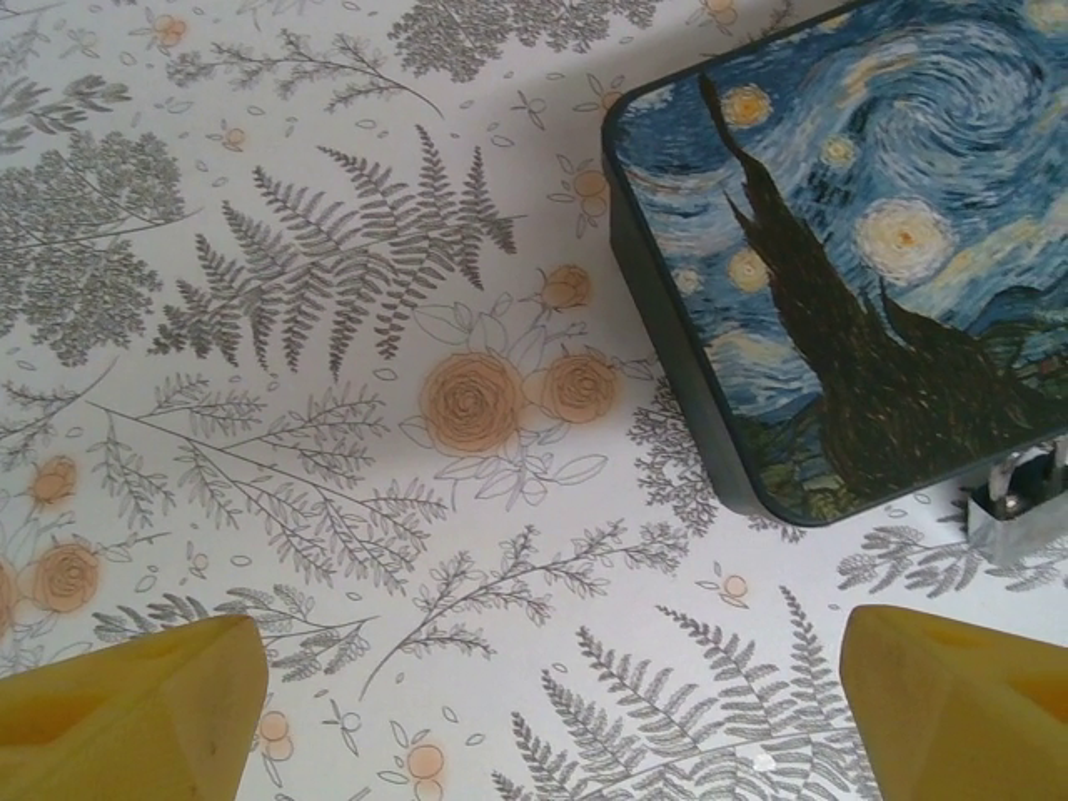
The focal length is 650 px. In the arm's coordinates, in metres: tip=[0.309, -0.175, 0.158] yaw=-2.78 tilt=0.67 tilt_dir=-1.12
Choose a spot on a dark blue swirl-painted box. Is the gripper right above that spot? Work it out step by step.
Dark blue swirl-painted box: at (870, 219)
Going straight down, the gripper lands at: (581, 580)
Offset right in the image ≈ 0.081 m
Offset up in the image ≈ 0.095 m
Image right, in the arm's axes = (cos(yaw), sin(yaw)) = (cos(-2.78), sin(-2.78)) = (-0.935, -0.354)
Image up, in the arm's axes = (-sin(yaw), cos(yaw)) = (0.354, -0.935)
Move = offset right × image right + offset up × image up = 0.081 × (-0.935, -0.354) + 0.095 × (0.354, -0.935) = (-0.042, -0.117) m
Goal = tip + move = (0.309, -0.175) + (-0.042, -0.117) = (0.267, -0.292) m
Length of the move = √((-0.042)² + (-0.117)²) = 0.124 m
Lined up (within 0.02 m)? 0.124 ≥ 0.02, so no
